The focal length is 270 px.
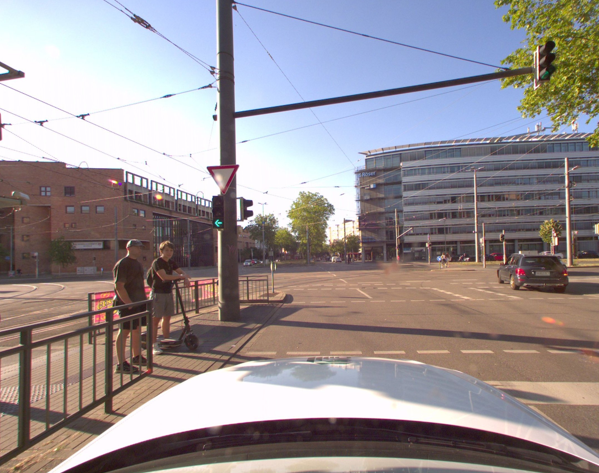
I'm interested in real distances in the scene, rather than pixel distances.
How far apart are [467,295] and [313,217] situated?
5654cm

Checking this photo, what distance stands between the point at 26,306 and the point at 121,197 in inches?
2055

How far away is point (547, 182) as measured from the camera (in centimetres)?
5256

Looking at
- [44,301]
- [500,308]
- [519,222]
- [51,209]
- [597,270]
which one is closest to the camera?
[500,308]

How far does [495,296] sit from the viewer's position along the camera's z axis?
9.27 meters

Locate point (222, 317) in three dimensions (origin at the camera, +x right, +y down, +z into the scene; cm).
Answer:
(-192, 206, 700)

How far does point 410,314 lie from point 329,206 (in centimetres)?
6701

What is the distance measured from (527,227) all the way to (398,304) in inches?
2476

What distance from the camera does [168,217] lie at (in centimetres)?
7100

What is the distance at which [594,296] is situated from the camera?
339 inches

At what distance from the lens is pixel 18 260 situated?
55.6 metres

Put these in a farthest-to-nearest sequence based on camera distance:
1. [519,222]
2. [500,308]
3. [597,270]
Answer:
[519,222] > [597,270] > [500,308]

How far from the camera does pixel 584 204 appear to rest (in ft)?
168

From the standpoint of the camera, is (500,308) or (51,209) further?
(51,209)

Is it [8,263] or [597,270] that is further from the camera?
[8,263]

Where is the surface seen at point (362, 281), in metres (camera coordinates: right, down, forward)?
(3.92, 2.76, 16.20)

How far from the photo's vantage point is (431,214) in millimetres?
56331

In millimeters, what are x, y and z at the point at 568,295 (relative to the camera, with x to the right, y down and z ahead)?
(10114, 2151, 9063)

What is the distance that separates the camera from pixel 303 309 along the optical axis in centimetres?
804

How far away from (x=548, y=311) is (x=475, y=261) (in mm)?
37383

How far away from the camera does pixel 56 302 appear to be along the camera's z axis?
500 inches

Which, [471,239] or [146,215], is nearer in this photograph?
[471,239]

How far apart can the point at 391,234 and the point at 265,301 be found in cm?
5374
